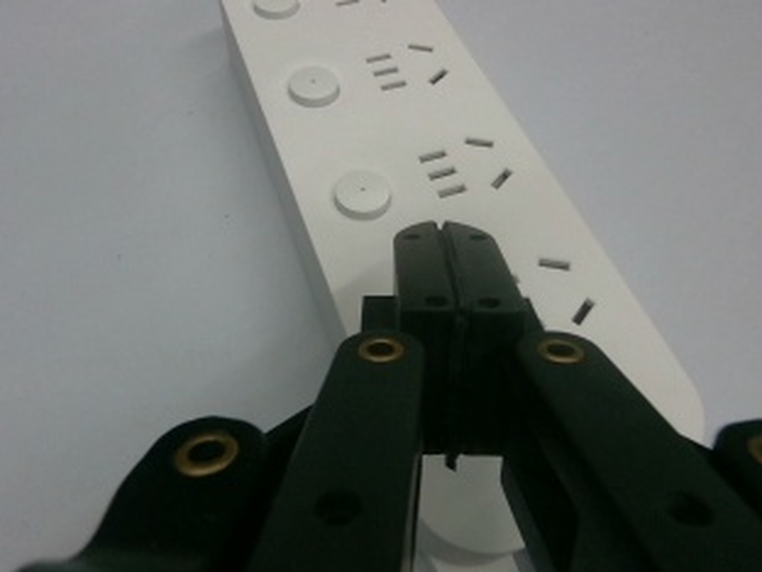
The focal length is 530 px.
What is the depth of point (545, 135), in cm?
19.6
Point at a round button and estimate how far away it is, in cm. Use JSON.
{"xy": [362, 189], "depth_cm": 13.5}
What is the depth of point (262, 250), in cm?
16.3
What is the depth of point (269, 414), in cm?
14.0
